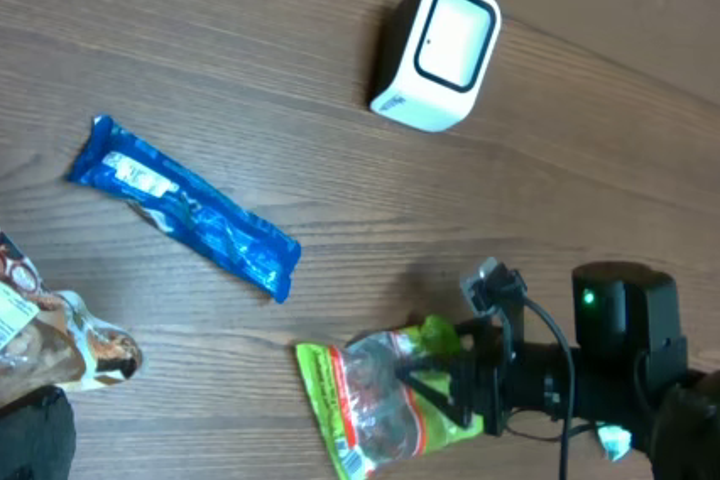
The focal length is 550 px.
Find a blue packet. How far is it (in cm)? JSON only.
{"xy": [120, 164], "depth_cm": 40.1}
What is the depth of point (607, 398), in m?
0.41
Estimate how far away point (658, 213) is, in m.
0.76
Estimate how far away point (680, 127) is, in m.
0.80
